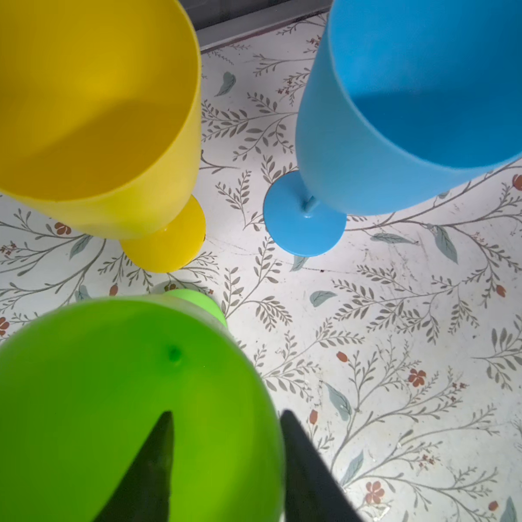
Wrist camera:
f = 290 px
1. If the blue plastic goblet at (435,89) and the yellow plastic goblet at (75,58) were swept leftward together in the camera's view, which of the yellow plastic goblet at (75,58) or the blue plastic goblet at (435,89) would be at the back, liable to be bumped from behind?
the blue plastic goblet
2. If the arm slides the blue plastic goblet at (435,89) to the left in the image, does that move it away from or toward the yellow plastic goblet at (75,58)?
toward
